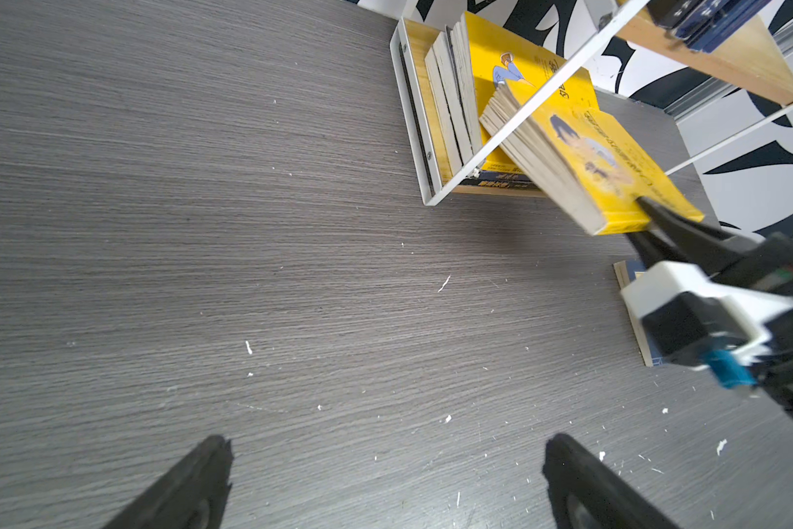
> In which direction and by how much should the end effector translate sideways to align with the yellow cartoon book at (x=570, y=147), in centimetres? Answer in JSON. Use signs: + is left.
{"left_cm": -15.0}
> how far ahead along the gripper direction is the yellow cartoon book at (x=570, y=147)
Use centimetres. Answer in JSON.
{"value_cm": 21.1}
